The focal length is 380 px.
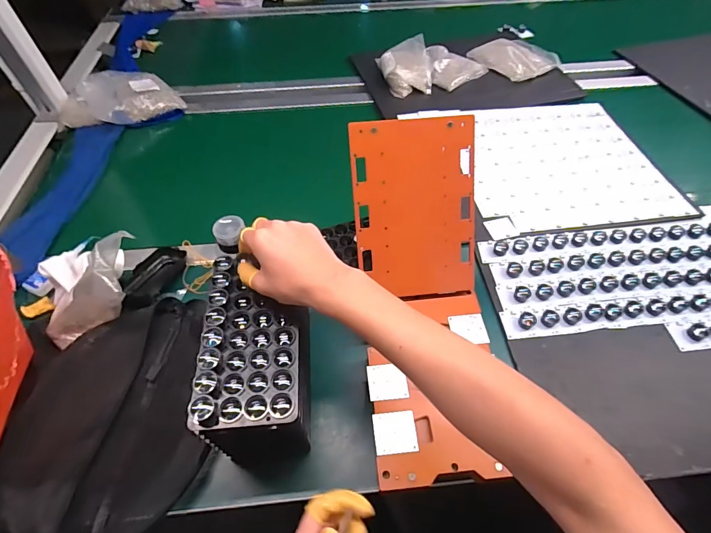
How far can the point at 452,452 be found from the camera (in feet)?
1.412

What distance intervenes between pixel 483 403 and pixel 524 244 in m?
0.408

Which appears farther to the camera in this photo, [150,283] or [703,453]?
[150,283]

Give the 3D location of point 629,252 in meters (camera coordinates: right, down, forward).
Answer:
(0.436, -0.022, 0.611)

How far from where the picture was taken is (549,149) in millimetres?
772

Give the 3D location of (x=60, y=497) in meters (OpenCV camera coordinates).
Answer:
(-0.317, 0.248, 0.413)

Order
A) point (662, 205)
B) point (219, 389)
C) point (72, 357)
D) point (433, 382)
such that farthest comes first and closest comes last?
1. point (662, 205)
2. point (72, 357)
3. point (219, 389)
4. point (433, 382)

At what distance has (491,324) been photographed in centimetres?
55.9

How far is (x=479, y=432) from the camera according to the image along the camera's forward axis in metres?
0.297

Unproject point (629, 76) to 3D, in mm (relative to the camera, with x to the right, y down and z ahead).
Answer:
(671, -466, 941)

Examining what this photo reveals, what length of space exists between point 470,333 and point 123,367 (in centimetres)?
45.3

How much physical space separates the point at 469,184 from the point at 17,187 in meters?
0.843

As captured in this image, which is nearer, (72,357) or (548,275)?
(72,357)

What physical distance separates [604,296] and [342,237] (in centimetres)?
40.2

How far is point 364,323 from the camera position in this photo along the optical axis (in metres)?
0.329

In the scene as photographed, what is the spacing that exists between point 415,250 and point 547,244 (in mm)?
251

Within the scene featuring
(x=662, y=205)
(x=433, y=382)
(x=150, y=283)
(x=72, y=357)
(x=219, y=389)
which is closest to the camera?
(x=433, y=382)

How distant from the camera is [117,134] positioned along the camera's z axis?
833 mm

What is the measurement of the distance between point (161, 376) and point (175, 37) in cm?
104.9

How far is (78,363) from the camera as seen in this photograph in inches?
18.87

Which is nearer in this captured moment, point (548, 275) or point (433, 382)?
point (433, 382)

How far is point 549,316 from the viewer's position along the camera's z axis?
54.9 centimetres

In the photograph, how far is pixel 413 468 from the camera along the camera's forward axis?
424 millimetres
